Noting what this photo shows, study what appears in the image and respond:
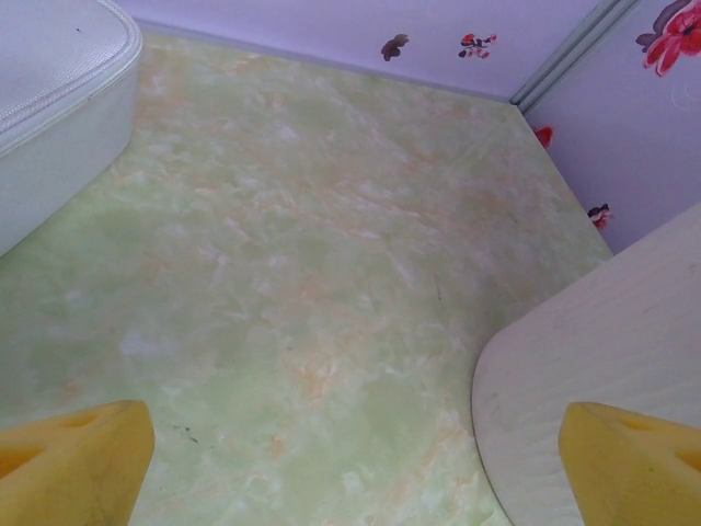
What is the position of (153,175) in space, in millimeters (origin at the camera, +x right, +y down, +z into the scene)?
(-150, -66, 327)

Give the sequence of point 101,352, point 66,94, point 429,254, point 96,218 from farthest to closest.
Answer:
point 429,254 → point 96,218 → point 101,352 → point 66,94

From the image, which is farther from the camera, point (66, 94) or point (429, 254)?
point (429, 254)

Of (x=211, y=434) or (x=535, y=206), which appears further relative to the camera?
(x=535, y=206)

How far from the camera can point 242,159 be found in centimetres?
37.7

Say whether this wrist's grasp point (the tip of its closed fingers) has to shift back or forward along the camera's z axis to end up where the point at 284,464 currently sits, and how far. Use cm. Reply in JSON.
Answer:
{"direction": "forward", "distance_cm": 17.1}

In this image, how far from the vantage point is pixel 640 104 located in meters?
0.63

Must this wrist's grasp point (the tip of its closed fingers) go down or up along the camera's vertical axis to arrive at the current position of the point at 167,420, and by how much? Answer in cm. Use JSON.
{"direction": "down", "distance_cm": 6.2}

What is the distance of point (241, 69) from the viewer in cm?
43.8

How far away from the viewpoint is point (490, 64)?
667 mm

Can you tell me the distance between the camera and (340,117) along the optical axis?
0.47 m

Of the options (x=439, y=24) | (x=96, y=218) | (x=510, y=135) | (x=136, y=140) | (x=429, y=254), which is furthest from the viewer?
(x=510, y=135)

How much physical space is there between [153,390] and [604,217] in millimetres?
698

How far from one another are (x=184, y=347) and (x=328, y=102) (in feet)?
1.05

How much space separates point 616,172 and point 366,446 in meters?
0.61

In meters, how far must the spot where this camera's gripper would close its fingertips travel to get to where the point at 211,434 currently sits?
0.20

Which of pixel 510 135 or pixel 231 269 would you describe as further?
pixel 510 135

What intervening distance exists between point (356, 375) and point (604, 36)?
67.2 centimetres

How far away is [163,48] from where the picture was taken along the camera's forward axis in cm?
40.0

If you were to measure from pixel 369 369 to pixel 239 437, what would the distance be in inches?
4.32

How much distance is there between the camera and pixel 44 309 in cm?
24.7

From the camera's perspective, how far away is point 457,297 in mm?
416

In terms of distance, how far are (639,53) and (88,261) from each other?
2.483 ft

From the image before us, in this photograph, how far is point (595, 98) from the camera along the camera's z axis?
683 millimetres

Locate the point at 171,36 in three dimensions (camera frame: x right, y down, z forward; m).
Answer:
(-0.175, -0.220, 0.416)

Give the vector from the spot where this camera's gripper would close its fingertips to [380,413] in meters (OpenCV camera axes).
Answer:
(0.021, 0.081, 0.220)

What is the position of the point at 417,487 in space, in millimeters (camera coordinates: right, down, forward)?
(47, 157, 299)
